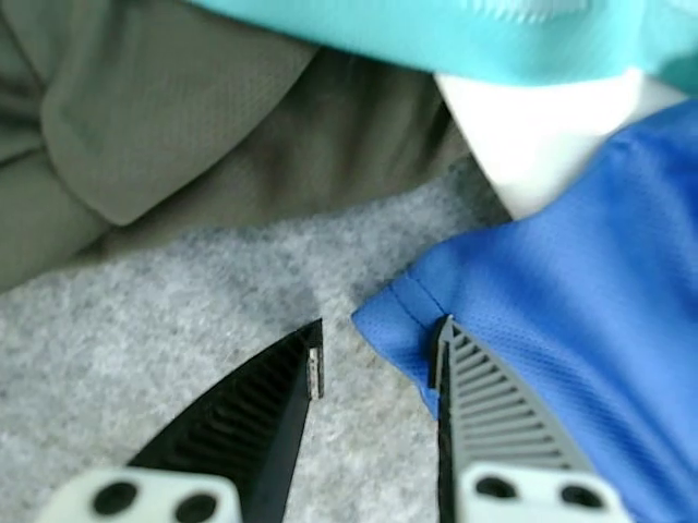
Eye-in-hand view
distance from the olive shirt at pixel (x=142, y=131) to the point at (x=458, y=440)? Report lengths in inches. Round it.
Approximately 3 in.
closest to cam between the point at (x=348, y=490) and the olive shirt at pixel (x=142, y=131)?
The olive shirt at pixel (x=142, y=131).
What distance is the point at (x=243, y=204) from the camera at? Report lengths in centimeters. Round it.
Approximately 10 cm.
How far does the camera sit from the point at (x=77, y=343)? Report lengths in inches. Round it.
Approximately 4 in.
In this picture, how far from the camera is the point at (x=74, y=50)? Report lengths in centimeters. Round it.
Approximately 9 cm.
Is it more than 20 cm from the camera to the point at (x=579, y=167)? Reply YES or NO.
NO.
